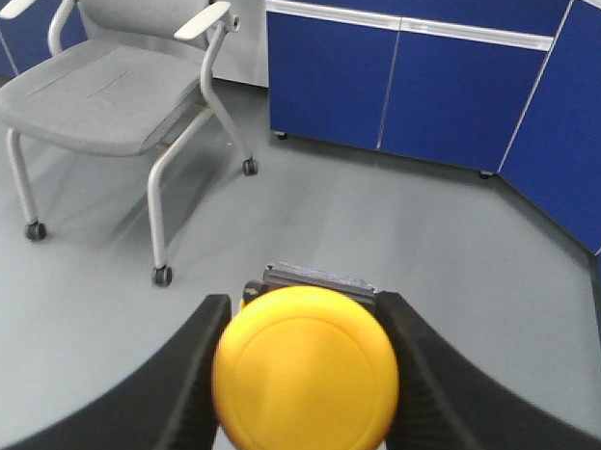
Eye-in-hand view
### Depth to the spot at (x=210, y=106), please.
The depth is 1305 mm.

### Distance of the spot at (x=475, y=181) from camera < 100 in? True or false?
True

